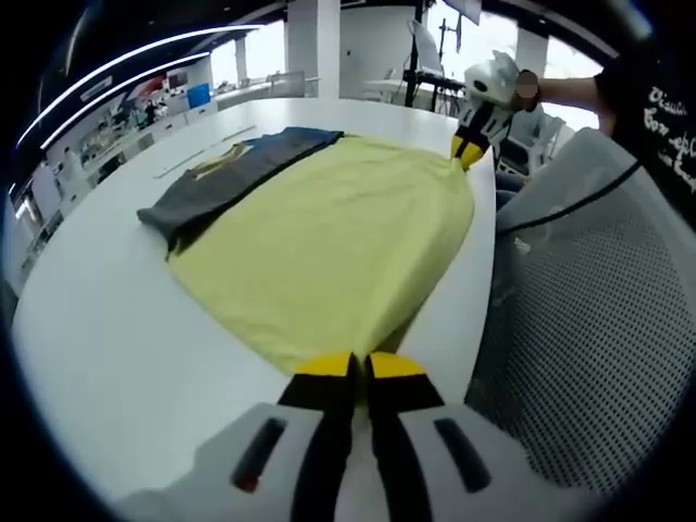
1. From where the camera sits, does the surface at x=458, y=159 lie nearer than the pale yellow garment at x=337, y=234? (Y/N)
N
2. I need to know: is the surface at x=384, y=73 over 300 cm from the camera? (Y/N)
Y
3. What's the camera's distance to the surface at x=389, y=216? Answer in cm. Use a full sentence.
The distance between the lens and the surface at x=389, y=216 is 22.4 cm.
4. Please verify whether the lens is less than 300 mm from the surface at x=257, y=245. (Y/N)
Y
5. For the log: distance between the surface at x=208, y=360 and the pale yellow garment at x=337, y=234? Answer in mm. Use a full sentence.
The distance from the surface at x=208, y=360 to the pale yellow garment at x=337, y=234 is 149 mm.
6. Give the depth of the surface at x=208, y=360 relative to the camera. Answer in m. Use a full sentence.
Measured from the camera, the surface at x=208, y=360 is 0.120 m away.
